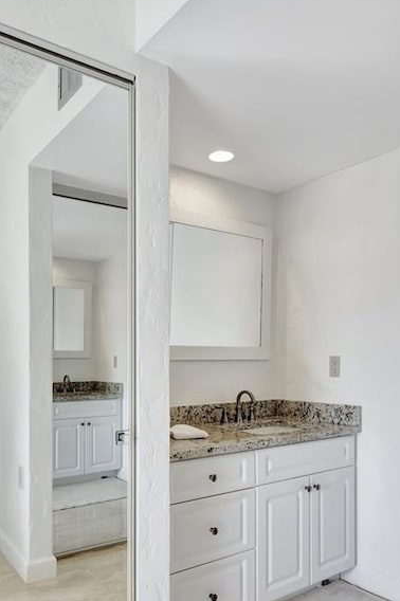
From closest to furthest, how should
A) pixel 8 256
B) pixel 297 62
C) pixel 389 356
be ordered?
pixel 8 256 → pixel 297 62 → pixel 389 356

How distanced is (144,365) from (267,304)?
1.56 meters

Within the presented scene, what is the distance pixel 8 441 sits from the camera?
1482 millimetres

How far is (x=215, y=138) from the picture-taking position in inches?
98.8

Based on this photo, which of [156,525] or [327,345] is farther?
[327,345]

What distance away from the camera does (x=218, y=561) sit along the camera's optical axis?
200cm

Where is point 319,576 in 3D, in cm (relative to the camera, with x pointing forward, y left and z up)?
(238, -61, -142)

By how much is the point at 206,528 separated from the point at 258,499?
316mm

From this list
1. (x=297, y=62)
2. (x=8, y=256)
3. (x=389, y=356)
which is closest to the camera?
(x=8, y=256)

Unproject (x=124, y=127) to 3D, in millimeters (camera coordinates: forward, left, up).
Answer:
(1789, 268, 596)

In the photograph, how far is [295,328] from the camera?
3070 mm

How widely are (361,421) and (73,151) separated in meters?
1.99

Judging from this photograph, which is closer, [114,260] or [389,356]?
[114,260]

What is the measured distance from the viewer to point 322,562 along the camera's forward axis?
2.40 m

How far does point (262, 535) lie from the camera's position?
2165 mm

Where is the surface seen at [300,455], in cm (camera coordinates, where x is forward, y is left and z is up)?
(236, -49, -77)

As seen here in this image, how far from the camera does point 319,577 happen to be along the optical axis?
2384mm

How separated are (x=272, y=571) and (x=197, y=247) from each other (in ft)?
5.68

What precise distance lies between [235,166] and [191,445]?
1616mm

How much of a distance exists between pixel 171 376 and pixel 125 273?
104 cm

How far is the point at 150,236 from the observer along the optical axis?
5.80ft

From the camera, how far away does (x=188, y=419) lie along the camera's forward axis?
2.66 meters
